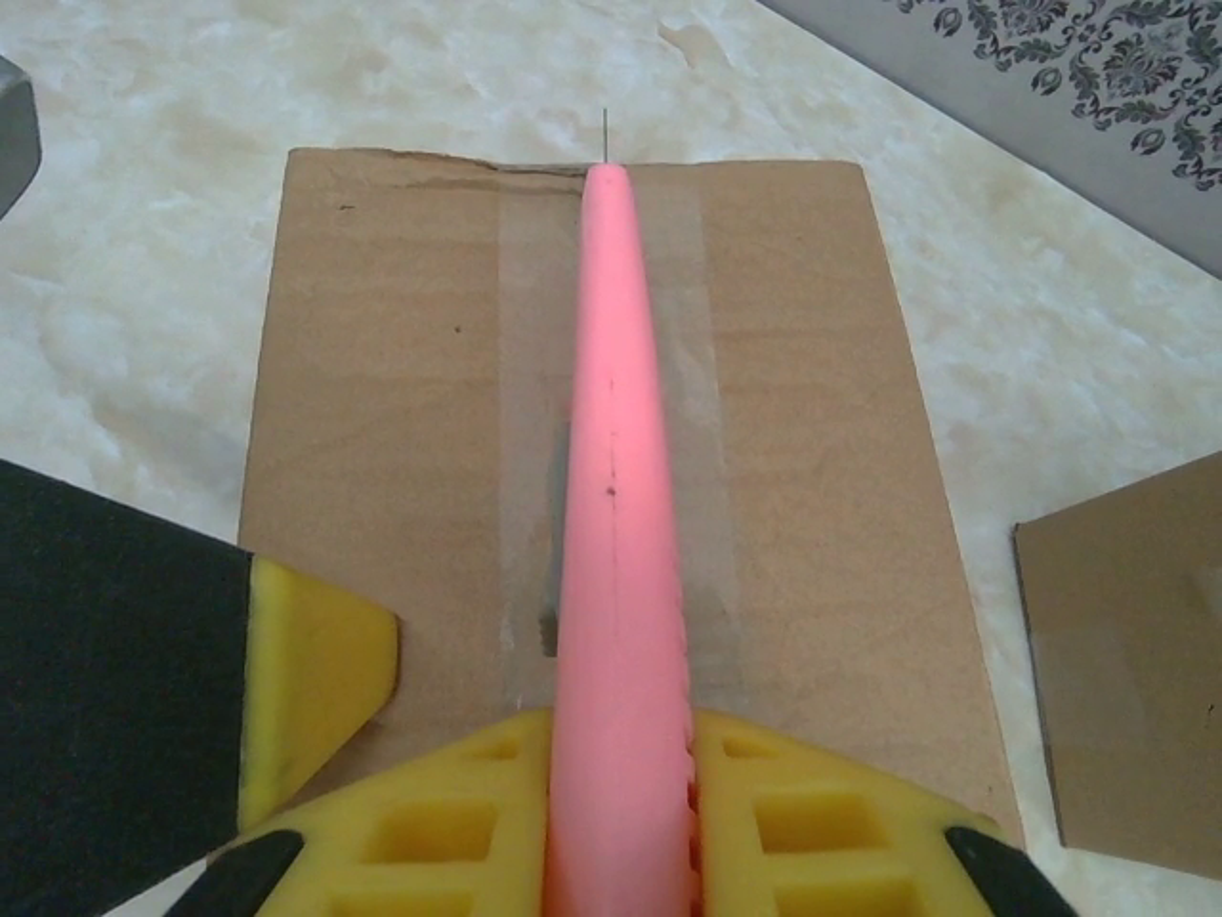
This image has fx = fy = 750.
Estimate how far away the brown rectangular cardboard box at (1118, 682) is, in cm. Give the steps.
Actual size ≈ 13.2 cm
Endpoints: (1118, 490), (1118, 854)
Apparent size = 854 - 490 = 364 px
Distance = focal length · actual size / apparent size = 750 · 13.2 / 364 = 27.2 cm
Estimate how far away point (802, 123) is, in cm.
40.8
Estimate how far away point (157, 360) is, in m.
0.311
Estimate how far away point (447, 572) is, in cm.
13.6
